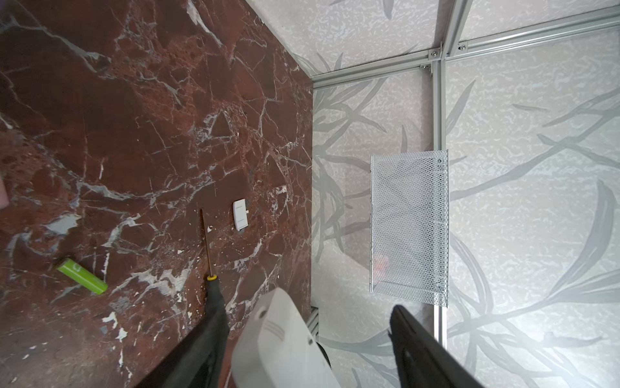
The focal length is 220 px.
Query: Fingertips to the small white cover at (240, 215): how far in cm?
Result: The small white cover at (240, 215) is 32.8 centimetres away.
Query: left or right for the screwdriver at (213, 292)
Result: It's left for the screwdriver at (213, 292).
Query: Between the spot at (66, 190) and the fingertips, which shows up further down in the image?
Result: In the image, the fingertips appear further down.
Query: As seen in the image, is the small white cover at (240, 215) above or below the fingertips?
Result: The small white cover at (240, 215) appears above the fingertips in the image.
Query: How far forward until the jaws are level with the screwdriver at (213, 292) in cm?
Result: Looks like 16.9 centimetres.
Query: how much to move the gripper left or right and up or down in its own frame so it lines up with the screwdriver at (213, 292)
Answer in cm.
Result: To center the screwdriver at (213, 292) on the tool axis, the gripper moves 14.0 centimetres left and 18.2 centimetres down.
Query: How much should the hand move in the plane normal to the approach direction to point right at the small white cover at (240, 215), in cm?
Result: The sideways and vertical offset from the gripper's axis to the small white cover at (240, 215) is 12.1 centimetres left and 12.4 centimetres down.
